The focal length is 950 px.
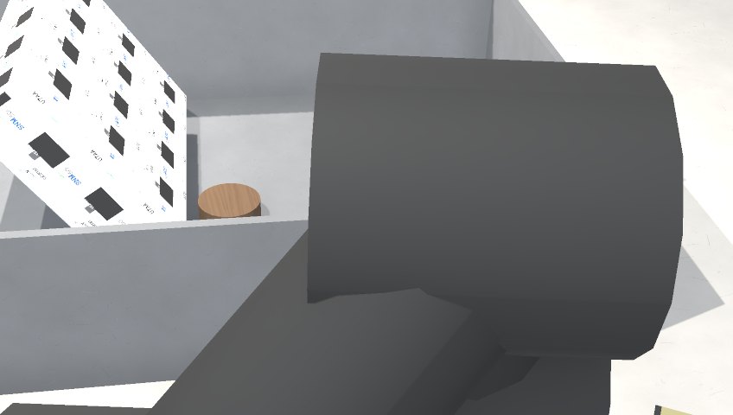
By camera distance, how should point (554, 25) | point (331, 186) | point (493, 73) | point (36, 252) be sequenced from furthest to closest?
1. point (554, 25)
2. point (36, 252)
3. point (493, 73)
4. point (331, 186)

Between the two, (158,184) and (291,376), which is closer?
(291,376)

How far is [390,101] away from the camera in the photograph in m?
0.311

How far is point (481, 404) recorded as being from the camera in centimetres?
37.9

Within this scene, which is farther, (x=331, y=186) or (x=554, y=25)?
(x=554, y=25)

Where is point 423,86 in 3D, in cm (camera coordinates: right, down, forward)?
(1.9, -4.0, 31.5)

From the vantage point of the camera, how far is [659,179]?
302 mm

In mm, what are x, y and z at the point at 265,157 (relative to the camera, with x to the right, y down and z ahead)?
(-90, -45, 854)

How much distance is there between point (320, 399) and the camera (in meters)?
0.302

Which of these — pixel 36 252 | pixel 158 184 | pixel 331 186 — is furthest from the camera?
pixel 158 184

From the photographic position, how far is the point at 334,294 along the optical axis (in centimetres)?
30.9

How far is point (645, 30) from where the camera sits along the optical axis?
113.6 centimetres

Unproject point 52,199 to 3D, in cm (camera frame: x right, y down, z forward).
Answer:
(-21.8, -0.6, 66.1)

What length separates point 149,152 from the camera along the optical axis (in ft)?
2.353

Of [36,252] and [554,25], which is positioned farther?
[554,25]

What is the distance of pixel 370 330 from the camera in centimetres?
30.6

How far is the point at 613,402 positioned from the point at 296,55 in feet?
1.570

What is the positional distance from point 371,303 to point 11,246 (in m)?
0.313

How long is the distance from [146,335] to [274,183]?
0.251 metres

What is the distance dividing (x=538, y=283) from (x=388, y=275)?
0.158 feet

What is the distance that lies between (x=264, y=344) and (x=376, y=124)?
81 millimetres

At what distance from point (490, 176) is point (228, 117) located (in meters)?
0.642

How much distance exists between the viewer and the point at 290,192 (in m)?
0.807
